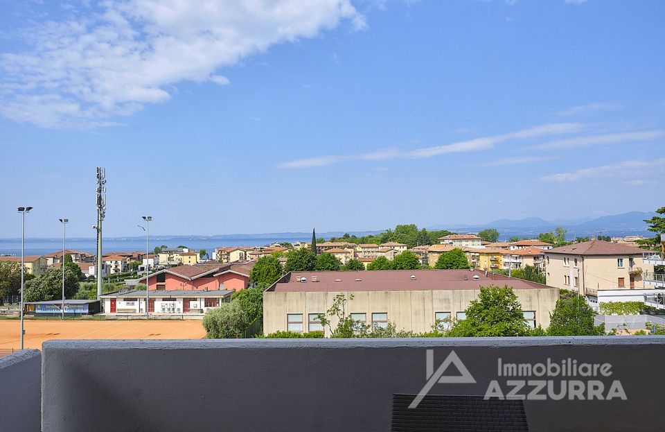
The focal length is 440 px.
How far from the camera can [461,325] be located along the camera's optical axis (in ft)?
40.4

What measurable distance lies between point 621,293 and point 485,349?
99.0 ft

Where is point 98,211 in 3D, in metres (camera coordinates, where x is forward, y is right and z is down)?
(41.47, -21.90, -0.45)

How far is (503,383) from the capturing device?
8.54ft

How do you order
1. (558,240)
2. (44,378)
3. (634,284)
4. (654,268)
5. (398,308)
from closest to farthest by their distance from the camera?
1. (44,378)
2. (398,308)
3. (654,268)
4. (634,284)
5. (558,240)

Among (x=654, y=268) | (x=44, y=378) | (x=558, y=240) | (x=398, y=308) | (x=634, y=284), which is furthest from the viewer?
(x=558, y=240)

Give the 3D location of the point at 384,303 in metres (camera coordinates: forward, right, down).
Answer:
(17.22, 2.01, 3.39)

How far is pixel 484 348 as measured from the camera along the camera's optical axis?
259cm

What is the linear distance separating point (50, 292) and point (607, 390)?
4206cm

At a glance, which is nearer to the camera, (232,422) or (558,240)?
(232,422)

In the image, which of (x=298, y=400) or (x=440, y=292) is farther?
(x=440, y=292)

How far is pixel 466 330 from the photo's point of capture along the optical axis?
11.7 m

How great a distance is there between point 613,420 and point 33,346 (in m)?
24.0

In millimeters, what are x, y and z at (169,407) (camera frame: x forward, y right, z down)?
(2625, -967, 1134)

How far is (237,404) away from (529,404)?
1.74 metres

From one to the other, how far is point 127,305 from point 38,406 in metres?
32.9

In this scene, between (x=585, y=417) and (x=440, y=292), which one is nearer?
(x=585, y=417)

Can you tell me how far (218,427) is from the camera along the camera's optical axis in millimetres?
2631

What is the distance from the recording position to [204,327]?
22.0 metres

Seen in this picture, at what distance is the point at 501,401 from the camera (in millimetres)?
2574

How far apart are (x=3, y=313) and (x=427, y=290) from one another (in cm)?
3152

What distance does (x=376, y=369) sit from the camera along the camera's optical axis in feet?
8.52

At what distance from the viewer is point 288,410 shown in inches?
103
